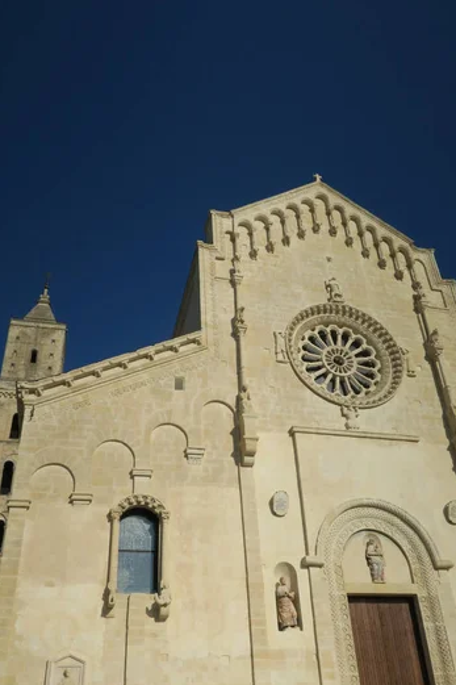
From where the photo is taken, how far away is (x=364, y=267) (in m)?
21.0

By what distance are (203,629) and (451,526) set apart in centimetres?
758

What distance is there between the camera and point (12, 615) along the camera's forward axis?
462 inches

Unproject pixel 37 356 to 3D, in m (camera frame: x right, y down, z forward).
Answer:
(-13.52, 1.03, 40.91)

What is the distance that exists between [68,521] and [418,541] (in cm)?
917

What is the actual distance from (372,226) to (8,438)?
82.0 ft

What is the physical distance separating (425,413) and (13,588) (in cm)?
1252

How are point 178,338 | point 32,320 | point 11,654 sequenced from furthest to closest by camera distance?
point 32,320 > point 178,338 > point 11,654

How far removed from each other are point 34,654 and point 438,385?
45.3 feet

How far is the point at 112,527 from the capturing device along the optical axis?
13.3 m

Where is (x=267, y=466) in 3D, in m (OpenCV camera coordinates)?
(1.06, 3.32, 15.44)

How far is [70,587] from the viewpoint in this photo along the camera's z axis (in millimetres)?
12380

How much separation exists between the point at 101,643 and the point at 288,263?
13.0 m

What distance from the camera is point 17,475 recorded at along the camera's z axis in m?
13.3

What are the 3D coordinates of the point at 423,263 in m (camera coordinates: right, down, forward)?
(7.48, -3.01, 22.07)

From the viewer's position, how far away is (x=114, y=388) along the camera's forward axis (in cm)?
1534

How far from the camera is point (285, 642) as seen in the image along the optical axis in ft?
43.0

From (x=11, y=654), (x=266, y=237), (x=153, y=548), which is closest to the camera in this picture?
(x=11, y=654)

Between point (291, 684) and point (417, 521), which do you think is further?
point (417, 521)

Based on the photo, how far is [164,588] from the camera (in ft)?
41.9

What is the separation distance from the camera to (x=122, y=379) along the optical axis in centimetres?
1553

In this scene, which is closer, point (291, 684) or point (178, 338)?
point (291, 684)

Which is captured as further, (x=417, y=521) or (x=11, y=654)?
(x=417, y=521)
